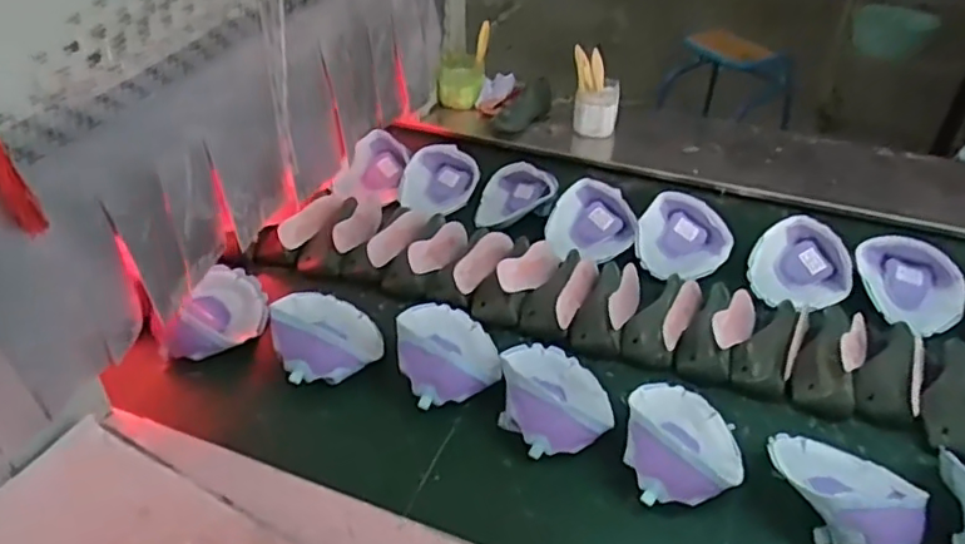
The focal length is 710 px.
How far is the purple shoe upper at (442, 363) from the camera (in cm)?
88.0
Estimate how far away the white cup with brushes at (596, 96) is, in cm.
136.9
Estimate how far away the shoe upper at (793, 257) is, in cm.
103.5
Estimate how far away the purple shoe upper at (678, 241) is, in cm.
107.3
